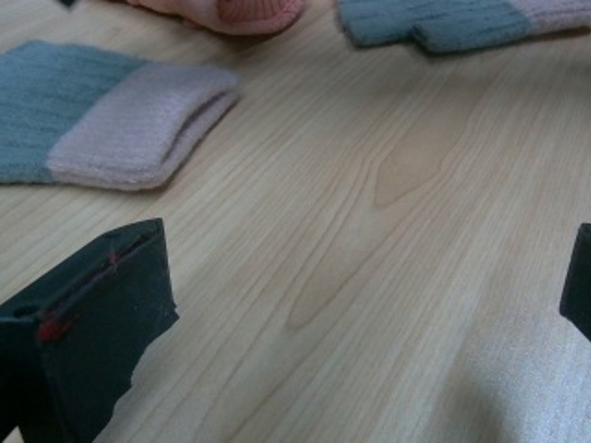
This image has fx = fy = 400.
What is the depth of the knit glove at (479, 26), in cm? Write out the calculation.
Actual span ≈ 14.1 cm
Edges: (344, 26), (578, 26)
Apparent span = 578 − 344 = 234 px
Depth = focal length × actual span ÷ apparent span = 400 × 14.1 ÷ 234 = 24.1 cm
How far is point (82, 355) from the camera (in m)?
0.062
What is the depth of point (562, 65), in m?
0.221
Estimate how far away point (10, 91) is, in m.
0.201
